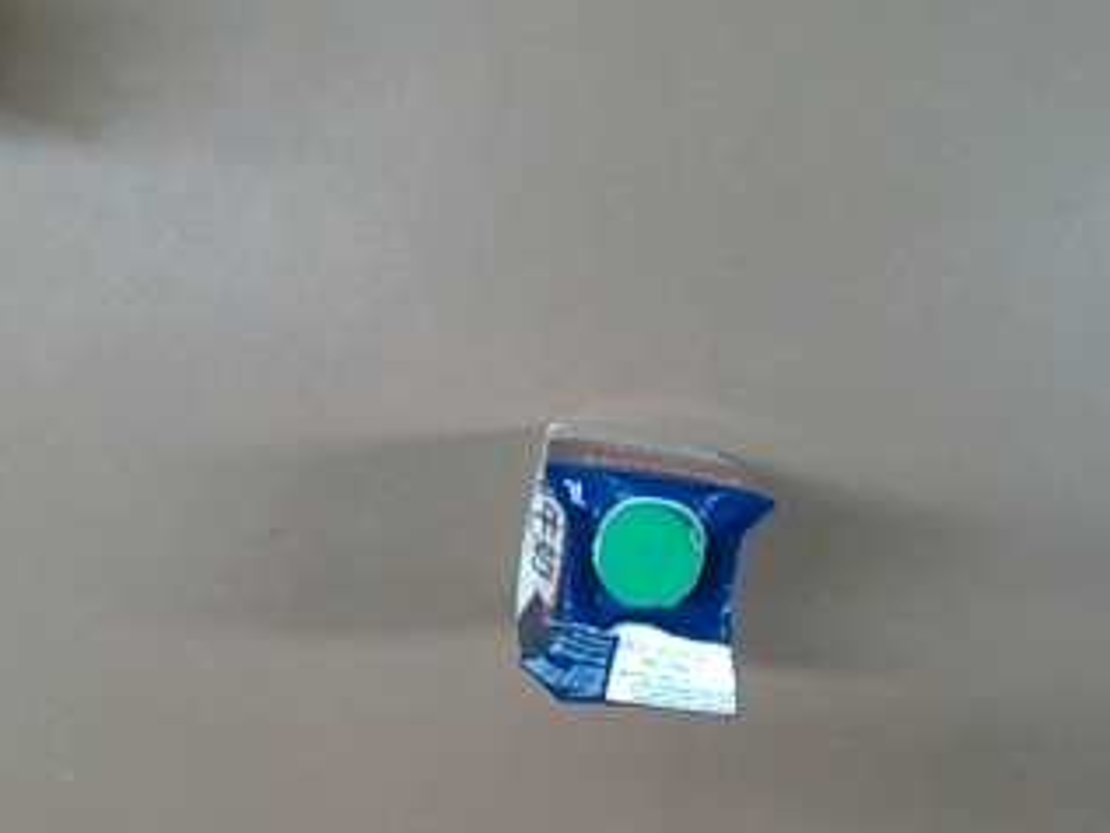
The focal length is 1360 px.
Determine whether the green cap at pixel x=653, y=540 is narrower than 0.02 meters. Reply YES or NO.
NO

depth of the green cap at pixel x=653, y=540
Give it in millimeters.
403

